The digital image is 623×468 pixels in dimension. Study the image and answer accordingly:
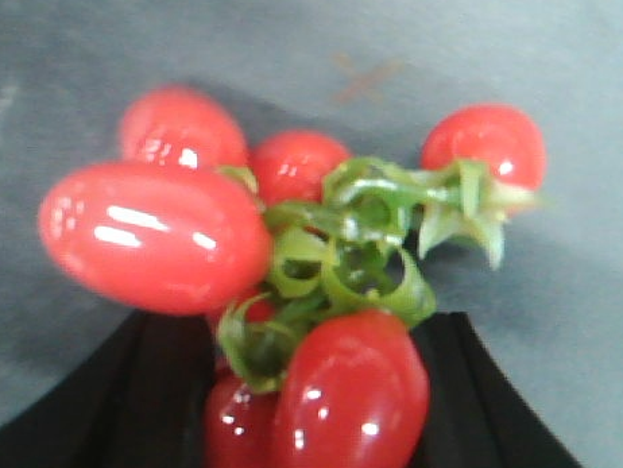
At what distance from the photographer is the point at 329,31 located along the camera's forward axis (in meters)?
0.151

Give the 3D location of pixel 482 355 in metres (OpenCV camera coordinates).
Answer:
(0.025, 0.017, 0.098)

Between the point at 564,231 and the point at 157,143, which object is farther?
the point at 564,231

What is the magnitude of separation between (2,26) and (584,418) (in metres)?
0.162

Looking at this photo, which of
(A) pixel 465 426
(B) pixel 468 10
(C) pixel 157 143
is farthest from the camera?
(B) pixel 468 10

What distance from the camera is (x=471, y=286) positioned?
152 mm

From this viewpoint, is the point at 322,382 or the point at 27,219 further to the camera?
the point at 27,219

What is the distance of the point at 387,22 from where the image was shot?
0.149 metres

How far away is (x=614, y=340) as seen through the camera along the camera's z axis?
0.150 metres

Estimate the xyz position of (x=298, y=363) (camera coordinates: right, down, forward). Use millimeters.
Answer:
(-2, 17, 87)

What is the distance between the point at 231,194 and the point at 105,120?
8.1 centimetres

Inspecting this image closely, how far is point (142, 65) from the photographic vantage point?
0.156 meters

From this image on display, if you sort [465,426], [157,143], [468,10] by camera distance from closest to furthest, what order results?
[465,426]
[157,143]
[468,10]

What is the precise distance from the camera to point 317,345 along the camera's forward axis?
0.088 meters

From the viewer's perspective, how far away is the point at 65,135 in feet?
0.531

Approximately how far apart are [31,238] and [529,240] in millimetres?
119

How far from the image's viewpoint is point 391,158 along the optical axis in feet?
0.499

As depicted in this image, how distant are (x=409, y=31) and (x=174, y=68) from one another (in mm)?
56

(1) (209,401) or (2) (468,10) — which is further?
(2) (468,10)

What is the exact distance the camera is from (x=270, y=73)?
154 millimetres

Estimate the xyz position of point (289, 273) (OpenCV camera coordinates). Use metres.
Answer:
(-0.003, 0.006, 0.101)

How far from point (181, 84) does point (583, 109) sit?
91 millimetres
